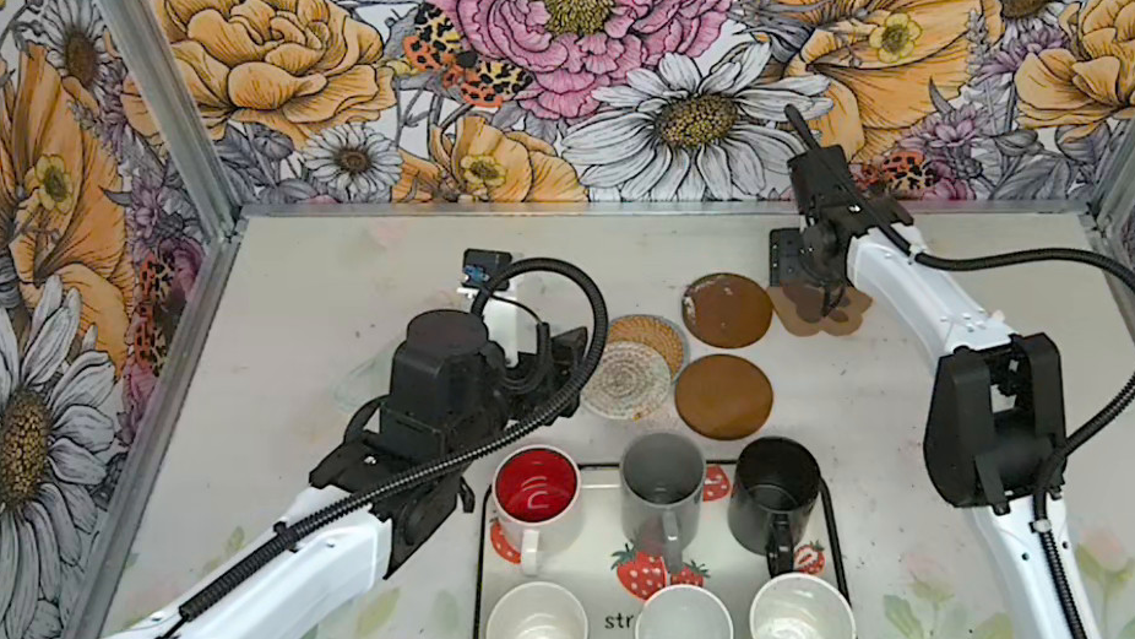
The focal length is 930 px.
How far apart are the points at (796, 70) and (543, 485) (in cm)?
57.7
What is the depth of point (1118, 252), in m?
1.27
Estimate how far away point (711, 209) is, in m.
1.31
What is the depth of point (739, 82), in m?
1.14
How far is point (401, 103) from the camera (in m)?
1.17
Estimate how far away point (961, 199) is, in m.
1.30
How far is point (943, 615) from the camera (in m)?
0.90
